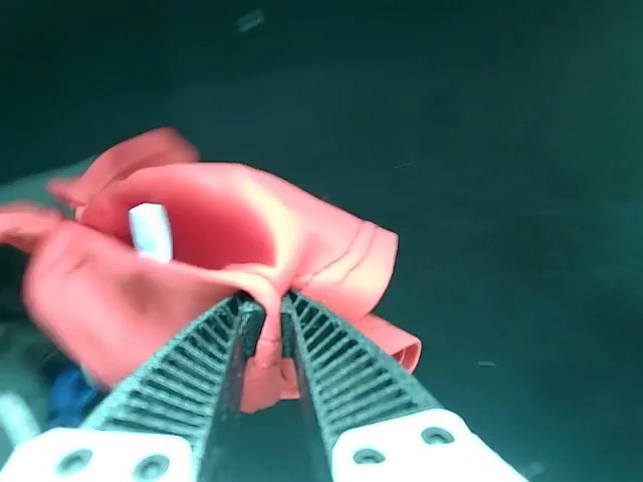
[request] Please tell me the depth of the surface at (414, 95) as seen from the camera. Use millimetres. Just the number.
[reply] 358
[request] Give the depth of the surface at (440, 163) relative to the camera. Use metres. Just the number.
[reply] 0.348
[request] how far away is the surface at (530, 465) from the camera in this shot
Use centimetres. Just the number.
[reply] 29.6
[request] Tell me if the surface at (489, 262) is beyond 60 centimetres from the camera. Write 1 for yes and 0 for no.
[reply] 0
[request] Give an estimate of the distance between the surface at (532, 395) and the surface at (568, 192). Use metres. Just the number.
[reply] 0.145
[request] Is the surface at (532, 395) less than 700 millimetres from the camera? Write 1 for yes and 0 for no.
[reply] 1
